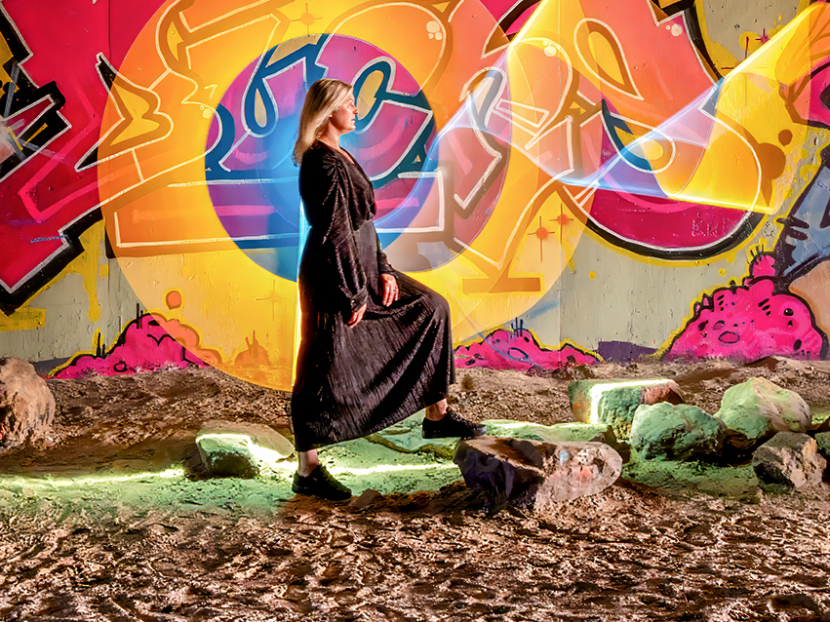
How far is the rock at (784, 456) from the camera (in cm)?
392.4
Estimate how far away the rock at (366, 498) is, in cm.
381.4
